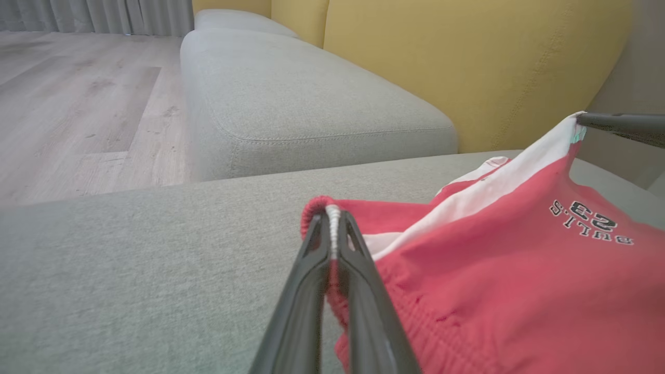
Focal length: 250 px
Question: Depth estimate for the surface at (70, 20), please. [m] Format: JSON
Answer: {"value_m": 2.191}

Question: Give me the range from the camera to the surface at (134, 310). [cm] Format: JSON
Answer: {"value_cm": 12.1}

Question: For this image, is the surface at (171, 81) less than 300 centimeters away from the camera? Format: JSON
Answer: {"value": true}

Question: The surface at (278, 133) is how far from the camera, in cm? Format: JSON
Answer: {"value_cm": 40.2}

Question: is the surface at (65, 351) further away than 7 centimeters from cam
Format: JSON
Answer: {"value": true}

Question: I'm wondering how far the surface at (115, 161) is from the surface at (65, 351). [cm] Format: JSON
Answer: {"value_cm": 95.9}

